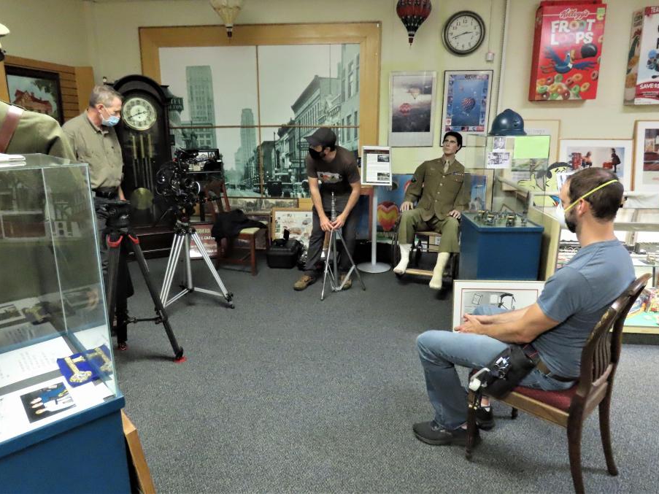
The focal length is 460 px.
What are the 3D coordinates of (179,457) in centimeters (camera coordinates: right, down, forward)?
(-64, 90, 195)

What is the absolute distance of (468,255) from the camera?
3.05 meters

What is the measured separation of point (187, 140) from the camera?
203 inches

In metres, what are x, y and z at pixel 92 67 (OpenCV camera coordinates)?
(-2.55, -1.93, 4.88)

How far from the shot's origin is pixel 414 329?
317cm

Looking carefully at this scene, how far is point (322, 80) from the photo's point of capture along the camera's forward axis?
16.1 feet

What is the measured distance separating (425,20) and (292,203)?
7.66 feet

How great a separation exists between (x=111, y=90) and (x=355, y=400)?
241 centimetres

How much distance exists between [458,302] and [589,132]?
2.99 meters

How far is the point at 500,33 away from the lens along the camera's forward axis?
451 cm

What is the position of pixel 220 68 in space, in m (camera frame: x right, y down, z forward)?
(-1.18, -1.94, 4.94)

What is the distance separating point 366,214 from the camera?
4903 mm

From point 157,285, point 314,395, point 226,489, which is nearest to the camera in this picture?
point 226,489

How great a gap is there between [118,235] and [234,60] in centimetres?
315

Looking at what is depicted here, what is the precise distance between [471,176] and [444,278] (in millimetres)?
1023

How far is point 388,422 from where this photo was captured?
217cm

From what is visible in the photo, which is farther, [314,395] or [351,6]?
[351,6]

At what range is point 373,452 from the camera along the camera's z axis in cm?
197

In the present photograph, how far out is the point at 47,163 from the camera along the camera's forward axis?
4.16ft

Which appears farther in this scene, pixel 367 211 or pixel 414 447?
pixel 367 211

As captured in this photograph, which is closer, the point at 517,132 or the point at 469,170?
the point at 517,132

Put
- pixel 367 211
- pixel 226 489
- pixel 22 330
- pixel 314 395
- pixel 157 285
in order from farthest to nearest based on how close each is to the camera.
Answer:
pixel 367 211
pixel 157 285
pixel 314 395
pixel 226 489
pixel 22 330

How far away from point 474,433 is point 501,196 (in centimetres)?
212
